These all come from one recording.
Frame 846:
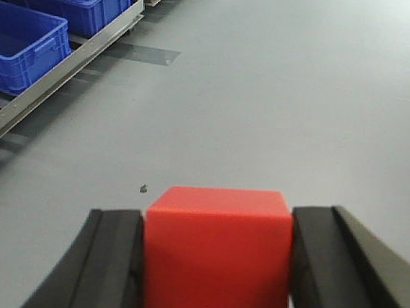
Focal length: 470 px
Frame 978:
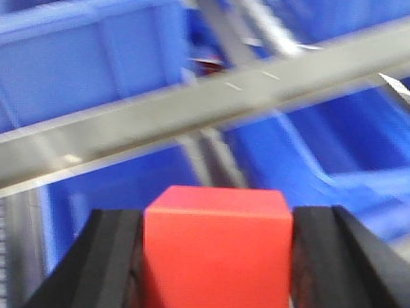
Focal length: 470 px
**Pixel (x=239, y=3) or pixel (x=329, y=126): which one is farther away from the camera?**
pixel (x=329, y=126)

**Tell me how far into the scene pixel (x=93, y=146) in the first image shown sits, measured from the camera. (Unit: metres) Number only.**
1.77

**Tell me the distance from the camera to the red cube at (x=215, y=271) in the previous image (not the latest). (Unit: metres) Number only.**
0.11

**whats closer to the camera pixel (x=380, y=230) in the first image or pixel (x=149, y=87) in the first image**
pixel (x=380, y=230) in the first image

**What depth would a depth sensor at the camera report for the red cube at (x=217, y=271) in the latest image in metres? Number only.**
0.11

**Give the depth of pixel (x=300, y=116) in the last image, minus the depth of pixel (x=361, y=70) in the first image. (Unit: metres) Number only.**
-0.65

